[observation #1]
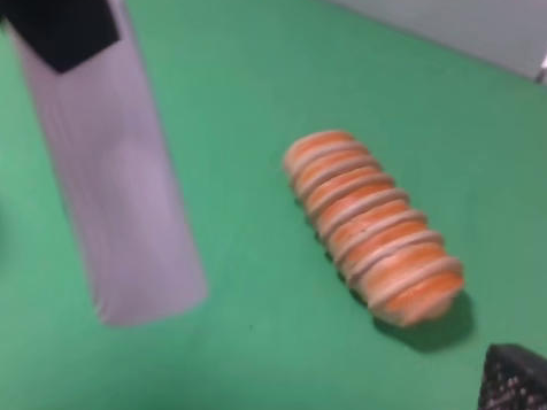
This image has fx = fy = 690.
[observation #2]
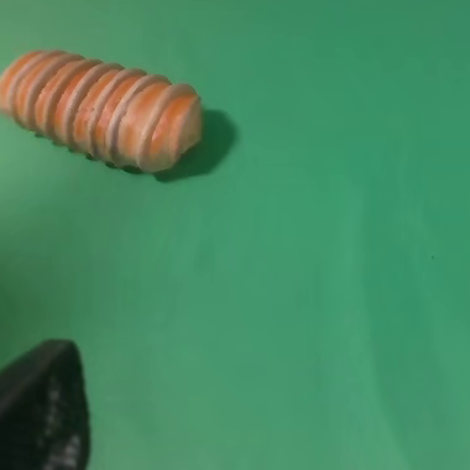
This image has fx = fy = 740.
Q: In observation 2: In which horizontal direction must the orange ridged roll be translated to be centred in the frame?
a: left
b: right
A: b: right
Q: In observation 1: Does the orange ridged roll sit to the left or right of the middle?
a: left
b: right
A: b: right
